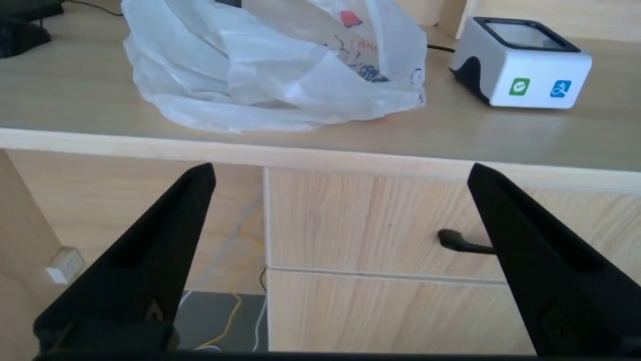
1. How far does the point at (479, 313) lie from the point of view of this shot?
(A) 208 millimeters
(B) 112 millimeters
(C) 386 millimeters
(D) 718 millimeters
(C) 386 millimeters
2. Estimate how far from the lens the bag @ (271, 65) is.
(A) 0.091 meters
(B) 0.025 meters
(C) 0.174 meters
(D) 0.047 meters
(C) 0.174 meters
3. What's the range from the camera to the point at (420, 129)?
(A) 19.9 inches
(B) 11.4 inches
(B) 11.4 inches
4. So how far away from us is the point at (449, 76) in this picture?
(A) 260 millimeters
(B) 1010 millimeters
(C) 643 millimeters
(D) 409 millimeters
(D) 409 millimeters
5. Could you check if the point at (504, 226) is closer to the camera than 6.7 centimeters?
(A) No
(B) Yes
(A) No
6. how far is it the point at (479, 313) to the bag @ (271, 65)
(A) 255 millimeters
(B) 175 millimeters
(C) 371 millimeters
(C) 371 millimeters
